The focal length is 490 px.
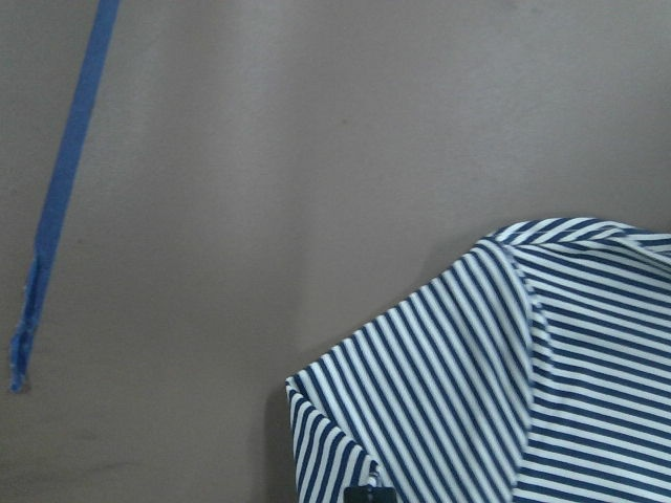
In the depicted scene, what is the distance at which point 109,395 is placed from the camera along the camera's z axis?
20.3 centimetres

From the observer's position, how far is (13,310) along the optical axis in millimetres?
204

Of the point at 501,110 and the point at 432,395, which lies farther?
the point at 501,110

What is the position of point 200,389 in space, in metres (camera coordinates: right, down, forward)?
(-0.058, 0.058, 0.208)

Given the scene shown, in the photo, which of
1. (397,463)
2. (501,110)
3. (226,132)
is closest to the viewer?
(397,463)

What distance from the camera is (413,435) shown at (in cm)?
21.1

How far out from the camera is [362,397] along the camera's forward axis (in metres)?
0.213

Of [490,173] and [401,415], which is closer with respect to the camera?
[401,415]

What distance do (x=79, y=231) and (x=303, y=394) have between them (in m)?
0.121

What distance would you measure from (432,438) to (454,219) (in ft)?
0.332

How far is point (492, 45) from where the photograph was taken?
10.08 inches

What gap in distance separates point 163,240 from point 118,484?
0.336 ft

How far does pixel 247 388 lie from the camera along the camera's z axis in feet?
0.691

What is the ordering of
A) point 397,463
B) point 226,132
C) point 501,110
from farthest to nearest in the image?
point 501,110 > point 226,132 > point 397,463

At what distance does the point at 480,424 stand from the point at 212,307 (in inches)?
5.02

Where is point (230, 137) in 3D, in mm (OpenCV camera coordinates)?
(-50, -55, 229)

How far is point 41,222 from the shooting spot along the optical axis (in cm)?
21.2

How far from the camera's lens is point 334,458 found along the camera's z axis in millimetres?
181

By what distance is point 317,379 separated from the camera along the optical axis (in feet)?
0.697

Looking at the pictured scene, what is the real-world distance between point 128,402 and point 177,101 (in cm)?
13.7

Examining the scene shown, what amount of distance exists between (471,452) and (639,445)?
0.080 meters

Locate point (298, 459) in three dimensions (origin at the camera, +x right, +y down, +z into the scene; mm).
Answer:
(-15, 81, 193)
